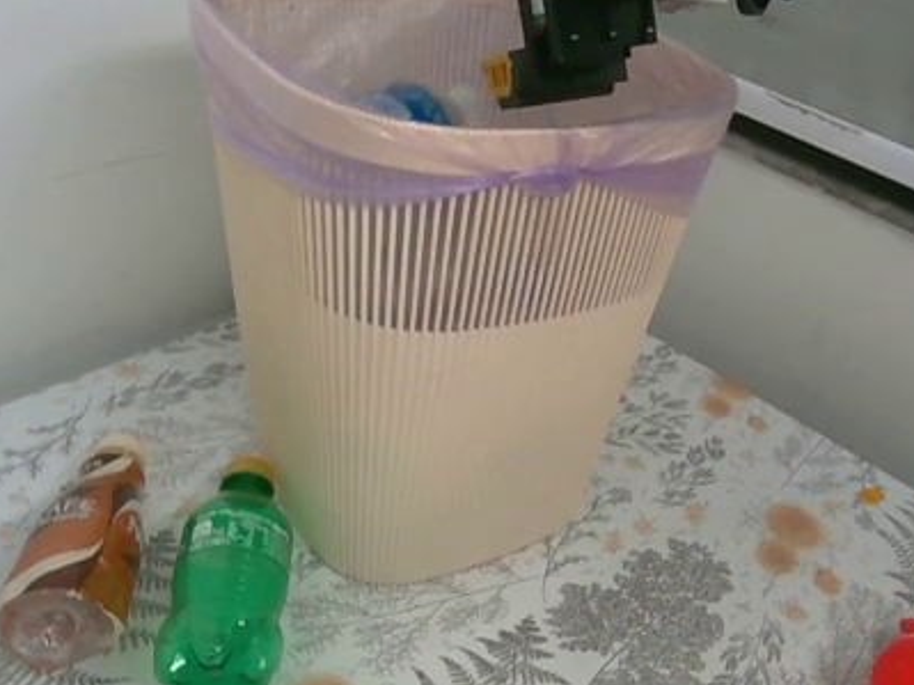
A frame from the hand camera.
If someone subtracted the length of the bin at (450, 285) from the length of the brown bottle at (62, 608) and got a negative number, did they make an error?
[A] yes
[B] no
[B] no
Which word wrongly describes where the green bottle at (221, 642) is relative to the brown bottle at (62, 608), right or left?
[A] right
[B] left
[B] left
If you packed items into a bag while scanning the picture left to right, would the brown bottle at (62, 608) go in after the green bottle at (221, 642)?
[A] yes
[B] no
[B] no
